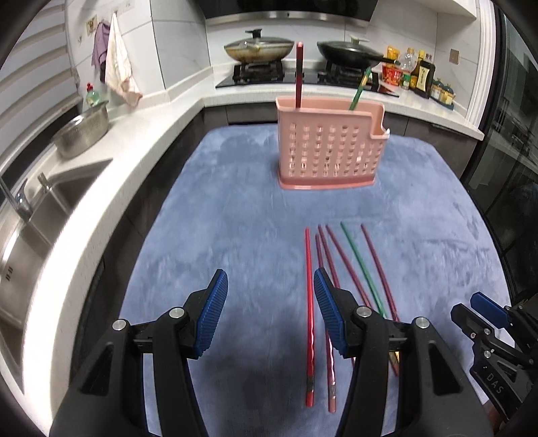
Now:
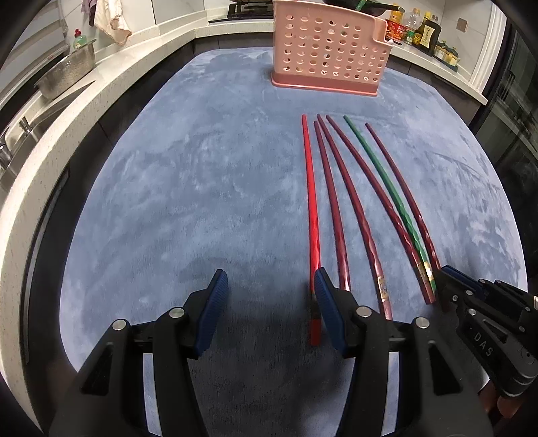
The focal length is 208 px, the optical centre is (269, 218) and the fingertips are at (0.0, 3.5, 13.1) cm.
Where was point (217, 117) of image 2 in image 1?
[233, 229]
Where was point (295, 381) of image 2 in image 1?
[296, 427]
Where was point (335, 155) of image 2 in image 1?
[331, 269]
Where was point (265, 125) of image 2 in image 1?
[275, 240]
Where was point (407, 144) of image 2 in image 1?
[397, 240]
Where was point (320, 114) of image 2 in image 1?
[321, 224]
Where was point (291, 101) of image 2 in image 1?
[296, 208]
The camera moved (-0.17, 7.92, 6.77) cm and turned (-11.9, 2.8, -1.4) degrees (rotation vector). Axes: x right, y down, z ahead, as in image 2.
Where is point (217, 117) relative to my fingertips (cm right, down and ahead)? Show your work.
In image 1: (233, 229)
Lens distortion: too large to triangulate
Depth by eye ≈ 23.4 cm
Right of the camera ≈ -6.6 cm
Down from the camera ≈ -12.7 cm
Offset = (right, down, depth) − fingertips = (-6.6, -12.7, 23.4) − (0.0, 3.5, 13.1) = (-6.6, -16.2, 10.3) cm
Between the fingers? no
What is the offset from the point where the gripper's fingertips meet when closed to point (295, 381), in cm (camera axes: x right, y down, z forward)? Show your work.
In image 1: (296, 427)
Lens distortion: too large to triangulate
Depth by eye ≈ 11.1 cm
Right of the camera ≈ 1.8 cm
Down from the camera ≈ 11.4 cm
Offset = (right, down, depth) − fingertips = (1.8, 11.4, 11.1) − (0.0, 3.5, 13.1) = (1.8, 7.9, -2.0) cm
Between the fingers? no
